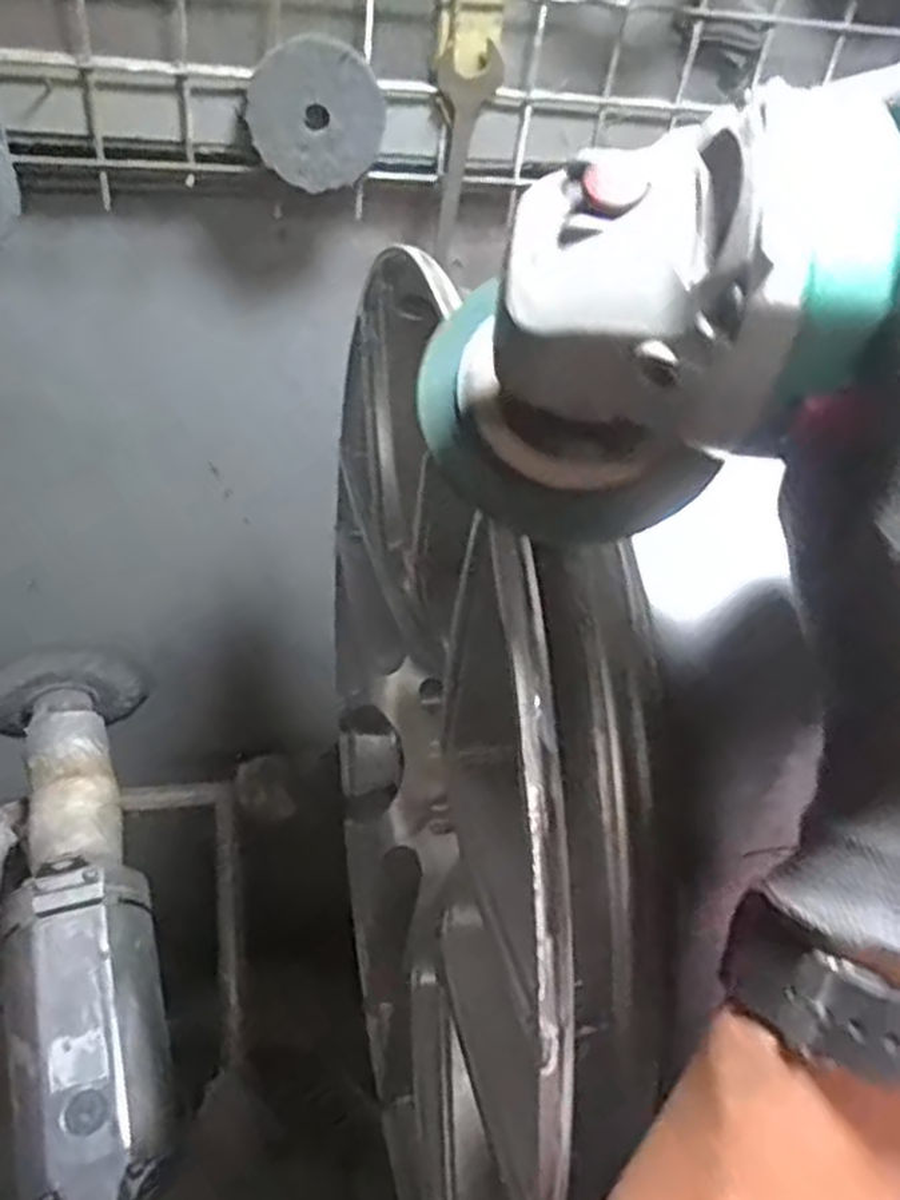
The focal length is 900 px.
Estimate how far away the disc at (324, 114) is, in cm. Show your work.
Endpoints: (315, 33), (315, 194)
True size ≈ 9.9 cm
Apparent size = 194 - 33 = 161 px
Distance = focal length * true size / apparent size = 900 * 9.9 / 161 = 55.3 cm
